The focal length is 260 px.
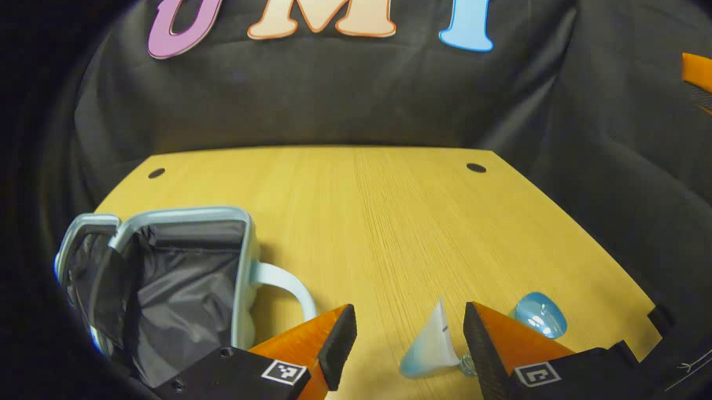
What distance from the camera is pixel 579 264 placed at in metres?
0.285

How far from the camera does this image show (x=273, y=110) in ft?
1.885

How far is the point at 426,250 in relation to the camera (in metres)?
0.336

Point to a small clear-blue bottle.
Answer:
[540, 313]

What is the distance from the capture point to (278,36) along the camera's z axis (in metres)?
0.453

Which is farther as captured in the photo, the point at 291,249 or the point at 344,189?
the point at 344,189

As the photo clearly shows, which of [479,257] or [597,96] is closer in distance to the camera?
[479,257]

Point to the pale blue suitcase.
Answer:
(183, 261)

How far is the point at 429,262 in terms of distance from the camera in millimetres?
316

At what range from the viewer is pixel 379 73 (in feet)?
1.769

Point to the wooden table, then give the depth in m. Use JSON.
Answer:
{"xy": [384, 231], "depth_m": 0.373}

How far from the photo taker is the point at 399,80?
553mm

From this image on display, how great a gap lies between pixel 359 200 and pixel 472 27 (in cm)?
57.9

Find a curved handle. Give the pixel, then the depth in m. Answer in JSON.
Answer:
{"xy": [289, 287], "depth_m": 0.235}

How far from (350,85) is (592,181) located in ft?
2.564

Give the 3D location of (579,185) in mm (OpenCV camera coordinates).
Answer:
(679, -59, 549)

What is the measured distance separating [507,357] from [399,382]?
0.563ft

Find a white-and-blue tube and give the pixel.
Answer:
[430, 346]

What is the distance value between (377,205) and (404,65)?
40.3cm

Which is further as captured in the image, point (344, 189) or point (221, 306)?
point (344, 189)

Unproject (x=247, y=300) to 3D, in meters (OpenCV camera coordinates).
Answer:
(-0.108, 0.104, 0.205)

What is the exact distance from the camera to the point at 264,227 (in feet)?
1.227
